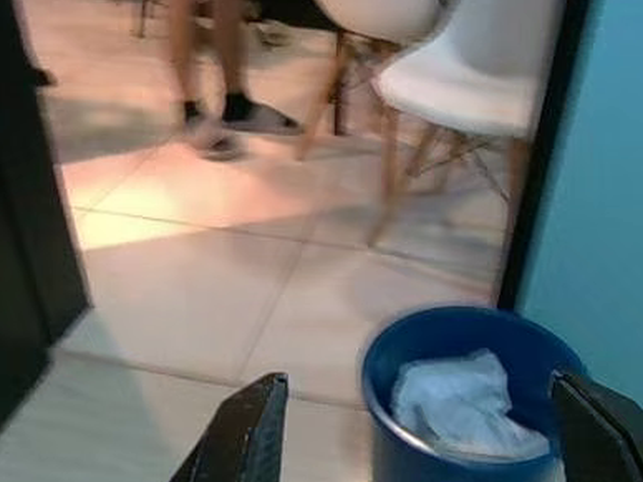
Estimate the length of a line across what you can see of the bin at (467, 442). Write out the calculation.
Actual size ~ 20.8 cm
Edge pixels: (370, 413), (551, 467)
Apparent size = sqrt((551 - 370)**2 + (467 - 413)**2) = 189 px
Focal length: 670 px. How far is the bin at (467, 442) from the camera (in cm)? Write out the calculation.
Depth = focal length * actual size / apparent size = 670 * 20.8 / 189 = 73.7 cm
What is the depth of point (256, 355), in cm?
124.7
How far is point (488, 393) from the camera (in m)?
0.923
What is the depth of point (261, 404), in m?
0.096
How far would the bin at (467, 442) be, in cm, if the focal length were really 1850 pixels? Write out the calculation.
Depth = focal length * actual size / apparent size = 1850 * 20.8 / 189 = 203.6 cm
